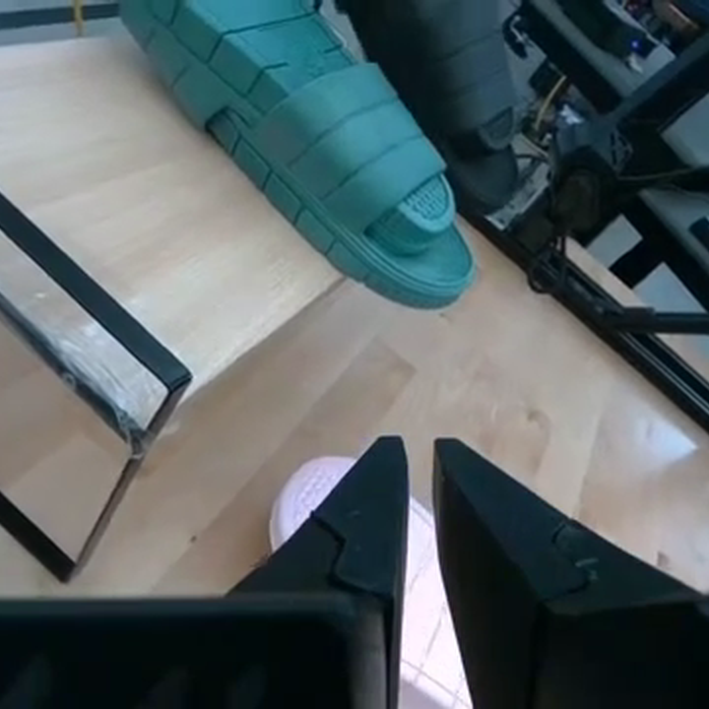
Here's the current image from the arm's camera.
- Tell me whether the jaws would still fall short of the black slide at pixel (434, 42) once pushed 13 centimetres along their axis. (yes/no)
- yes
- to reach the black slide at pixel (434, 42) do the jaws go right? (yes/no)
- yes
- In the wrist image, what vertical offset does the black slide at pixel (434, 42) have from the end effector's pointing axis? In centimetres, please.
- 10.5 centimetres up
